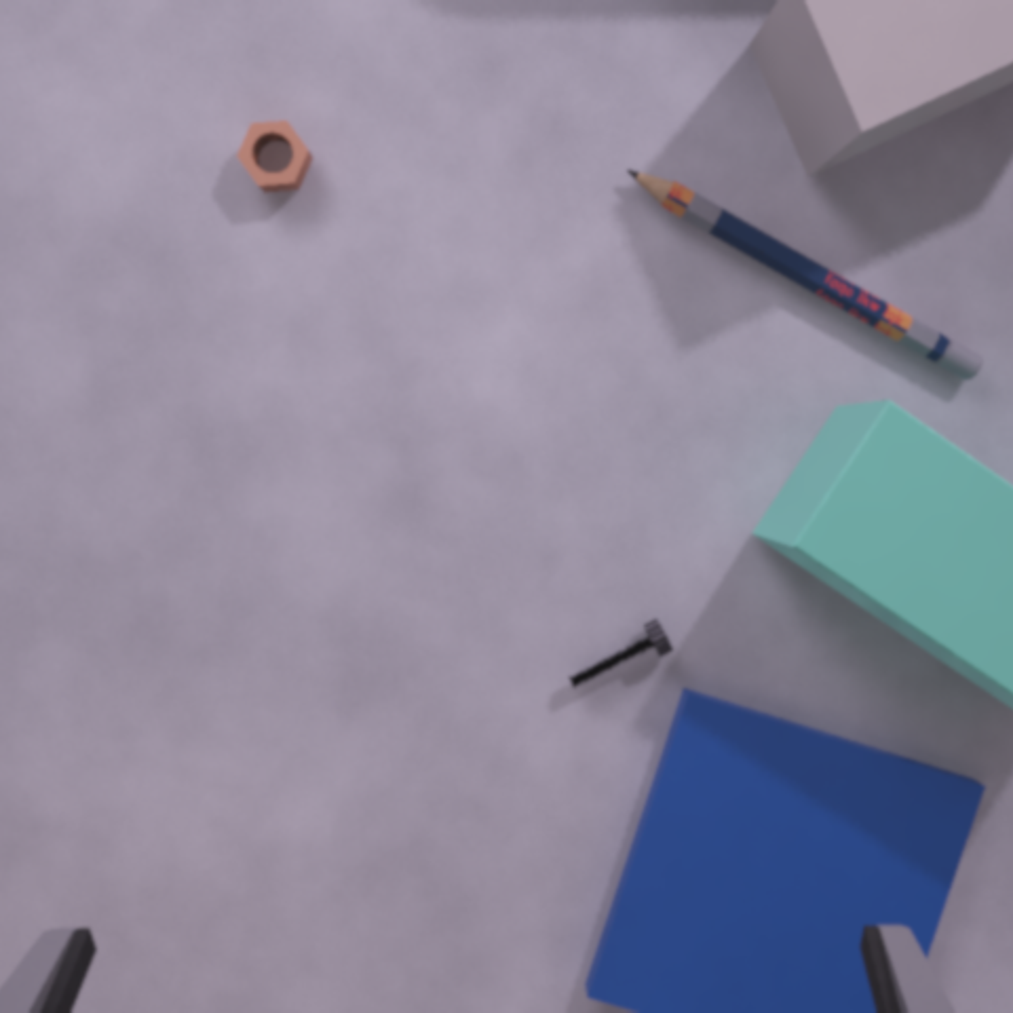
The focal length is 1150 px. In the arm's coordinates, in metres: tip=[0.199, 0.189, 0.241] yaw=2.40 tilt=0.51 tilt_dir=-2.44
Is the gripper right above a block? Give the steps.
Block: at (908, 62)
Where the gripper would land: (483, 628)
Gap right in the picture: about 0.121 m
Gap up in the picture: about 0.169 m
Picture right, in the arm's axes = (cos(yaw), sin(yaw)) = (cos(2.40), sin(2.40)) = (-0.737, 0.675)
Picture up, in the arm's axes = (-sin(yaw), cos(yaw)) = (-0.675, -0.737)
Move = gap right * picture right + gap up * picture up = 0.121 * (-0.737, 0.675) + 0.169 * (-0.675, -0.737) = (-0.203, -0.043) m
Goal = tip + move = (0.199, 0.189) + (-0.203, -0.043) = (-0.004, 0.146) m
Length of the move = sqrt((-0.203)^2 + (-0.043)^2) = 0.208 m
Lined up (within 0.02 m)? 0.208 >= 0.02, so no
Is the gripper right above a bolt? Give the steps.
Bolt: at (653, 640)
Where the gripper would land: (483, 628)
Gap right in the picture: about 0.055 m
Gap up in the picture: about -0.002 m
Picture right, in the arm's axes = (cos(yaw), sin(yaw)) = (cos(2.40), sin(2.40)) = (-0.737, 0.675)
Picture up, in the arm's axes = (-sin(yaw), cos(yaw)) = (-0.675, -0.737)
Move = gap right * picture right + gap up * picture up = 0.055 * (-0.737, 0.675) + (-0.002) * (-0.675, -0.737) = (-0.039, 0.039) m
Goal = tip + move = (0.199, 0.189) + (-0.039, 0.039) = (0.160, 0.228) m
Length of the move = sqrt((-0.039)^2 + 0.039^2) = 0.055 m
Lined up (within 0.02 m)? 0.055 >= 0.02, so no
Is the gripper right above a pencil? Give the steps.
Pencil: at (811, 275)
Where the gripper would land: (483, 628)
Gap right in the picture: about 0.107 m
Gap up in the picture: about 0.116 m
Picture right, in the arm's axes = (cos(yaw), sin(yaw)) = (cos(2.40), sin(2.40)) = (-0.737, 0.675)
Picture up, in the arm's axes = (-sin(yaw), cos(yaw)) = (-0.675, -0.737)
Move = gap right * picture right + gap up * picture up = 0.107 * (-0.737, 0.675) + 0.116 * (-0.675, -0.737) = (-0.157, -0.013) m
Goal = tip + move = (0.199, 0.189) + (-0.157, -0.013) = (0.042, 0.176) m
Length of the move = sqrt((-0.157)^2 + (-0.013)^2) = 0.158 m
Lined up (within 0.02 m)? 0.158 >= 0.02, so no
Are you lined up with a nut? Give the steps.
Nut: at (260, 140)
Where the gripper would land: (483, 628)
Gap right in the picture: about -0.069 m
Gap up in the picture: about 0.157 m
Picture right, in the arm's axes = (cos(yaw), sin(yaw)) = (cos(2.40), sin(2.40)) = (-0.737, 0.675)
Picture up, in the arm's axes = (-sin(yaw), cos(yaw)) = (-0.675, -0.737)
Move = gap right * picture right + gap up * picture up = -0.069 * (-0.737, 0.675) + 0.157 * (-0.675, -0.737) = (-0.055, -0.162) m
Goal = tip + move = (0.199, 0.189) + (-0.055, -0.162) = (0.144, 0.027) m
Length of the move = sqrt((-0.055)^2 + (-0.162)^2) = 0.171 m
Lined up (within 0.02 m)? 0.171 >= 0.02, so no
